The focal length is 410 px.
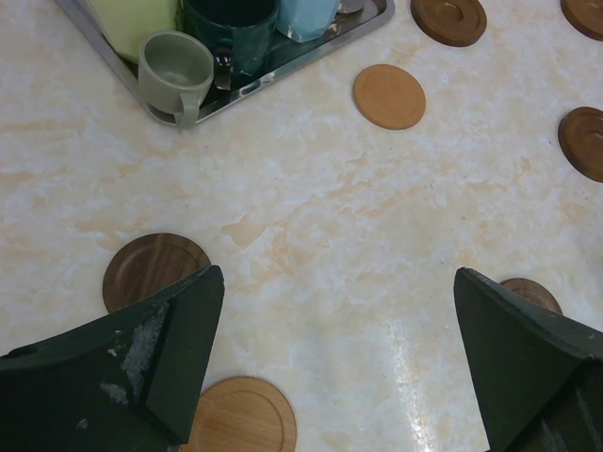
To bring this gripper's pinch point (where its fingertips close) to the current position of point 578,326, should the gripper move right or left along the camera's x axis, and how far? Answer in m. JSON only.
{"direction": "right", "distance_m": 0.049}

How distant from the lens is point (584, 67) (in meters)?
0.559

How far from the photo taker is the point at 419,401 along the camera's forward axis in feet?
1.185

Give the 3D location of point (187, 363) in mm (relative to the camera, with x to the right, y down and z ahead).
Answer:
(-32, 39, 118)

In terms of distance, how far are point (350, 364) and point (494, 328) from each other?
0.275 metres

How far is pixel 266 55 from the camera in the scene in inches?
17.10

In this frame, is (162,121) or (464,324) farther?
(162,121)

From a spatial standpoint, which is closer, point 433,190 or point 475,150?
point 433,190

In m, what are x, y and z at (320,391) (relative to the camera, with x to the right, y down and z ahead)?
(0.017, 0.144, 0.352)

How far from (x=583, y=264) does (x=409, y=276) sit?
219 millimetres

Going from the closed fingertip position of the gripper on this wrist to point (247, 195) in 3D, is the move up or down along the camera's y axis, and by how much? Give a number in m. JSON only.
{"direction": "up", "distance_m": 0.049}

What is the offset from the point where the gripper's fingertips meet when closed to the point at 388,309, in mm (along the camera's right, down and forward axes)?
(72, 61, 239)

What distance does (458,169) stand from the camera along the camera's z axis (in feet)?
1.504

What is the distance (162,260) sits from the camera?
14.45 inches

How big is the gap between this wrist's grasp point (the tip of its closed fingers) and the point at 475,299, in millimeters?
49

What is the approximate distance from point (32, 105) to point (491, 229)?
0.482 m

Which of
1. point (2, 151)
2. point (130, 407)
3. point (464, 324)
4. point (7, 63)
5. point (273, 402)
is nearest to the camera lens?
point (130, 407)

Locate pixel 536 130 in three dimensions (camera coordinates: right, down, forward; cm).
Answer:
(30.4, -12.4, 50.0)

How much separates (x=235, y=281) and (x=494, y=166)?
1.076ft

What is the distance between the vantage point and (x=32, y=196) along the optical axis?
37.5 cm

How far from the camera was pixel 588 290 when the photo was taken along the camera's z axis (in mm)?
429

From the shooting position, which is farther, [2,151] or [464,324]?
[2,151]

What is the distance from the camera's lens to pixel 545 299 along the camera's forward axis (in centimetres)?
41.0

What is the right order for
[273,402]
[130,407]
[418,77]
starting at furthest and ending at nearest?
[418,77], [273,402], [130,407]

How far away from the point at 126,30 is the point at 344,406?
0.387 meters

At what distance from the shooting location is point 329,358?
1.192 ft

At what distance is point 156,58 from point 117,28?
0.040m
